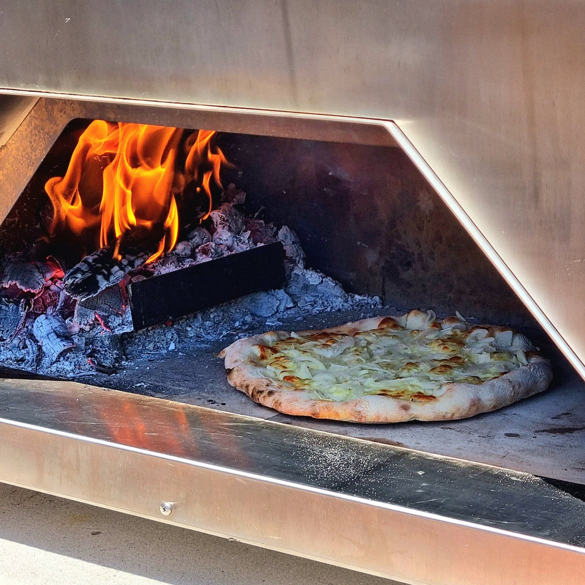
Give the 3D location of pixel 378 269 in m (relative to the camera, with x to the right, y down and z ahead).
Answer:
(0.34, -0.09, 3.27)

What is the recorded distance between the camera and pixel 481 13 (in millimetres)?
1484

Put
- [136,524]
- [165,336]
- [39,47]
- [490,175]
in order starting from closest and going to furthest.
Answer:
[490,175]
[39,47]
[136,524]
[165,336]

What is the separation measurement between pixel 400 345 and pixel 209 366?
64cm

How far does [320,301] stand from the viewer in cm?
327

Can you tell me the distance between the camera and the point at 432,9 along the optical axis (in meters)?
1.52

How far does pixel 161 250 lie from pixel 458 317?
1111mm

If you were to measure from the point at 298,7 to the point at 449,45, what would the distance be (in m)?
0.32

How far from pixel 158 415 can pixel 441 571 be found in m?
0.85

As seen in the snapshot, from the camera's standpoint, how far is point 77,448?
199 cm

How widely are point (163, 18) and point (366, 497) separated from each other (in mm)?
1102

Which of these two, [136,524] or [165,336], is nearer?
[136,524]

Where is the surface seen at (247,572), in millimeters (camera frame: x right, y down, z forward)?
(-112, 706, 2068)

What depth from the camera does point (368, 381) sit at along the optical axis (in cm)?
239

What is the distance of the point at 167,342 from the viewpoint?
2.82 m

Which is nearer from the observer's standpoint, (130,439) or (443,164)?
(443,164)

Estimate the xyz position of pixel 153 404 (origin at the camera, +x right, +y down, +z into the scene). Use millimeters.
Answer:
(-376, 303, 2211)

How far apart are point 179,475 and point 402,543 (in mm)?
532

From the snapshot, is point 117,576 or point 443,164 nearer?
point 443,164

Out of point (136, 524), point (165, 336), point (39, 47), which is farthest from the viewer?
point (165, 336)

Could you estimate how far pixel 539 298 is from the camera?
1561mm

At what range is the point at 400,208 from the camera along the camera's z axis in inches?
124

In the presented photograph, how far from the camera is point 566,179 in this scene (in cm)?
149
